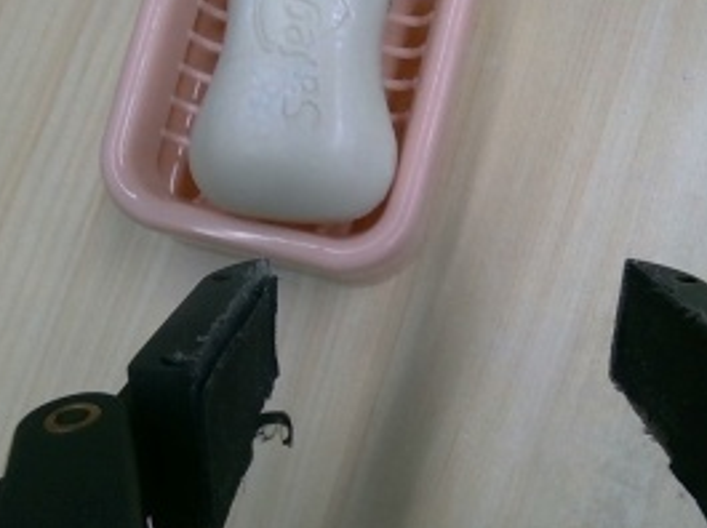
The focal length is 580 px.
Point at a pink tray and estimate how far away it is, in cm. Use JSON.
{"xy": [353, 252], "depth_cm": 14.4}
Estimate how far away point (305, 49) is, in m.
0.133
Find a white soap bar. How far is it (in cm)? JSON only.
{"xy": [294, 148], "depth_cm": 13.3}
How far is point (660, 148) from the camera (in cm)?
17.5
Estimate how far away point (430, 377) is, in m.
0.172
